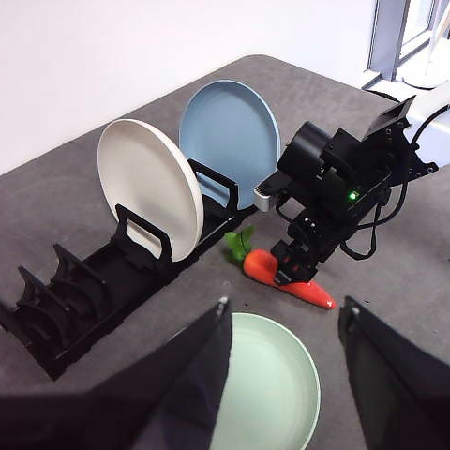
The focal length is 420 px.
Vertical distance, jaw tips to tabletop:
0.380 m
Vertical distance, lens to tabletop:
0.493 m
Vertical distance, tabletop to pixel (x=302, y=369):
0.017 m
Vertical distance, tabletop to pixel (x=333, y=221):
0.153 m
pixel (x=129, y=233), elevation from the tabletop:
0.023 m
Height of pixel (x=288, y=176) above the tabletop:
0.195 m
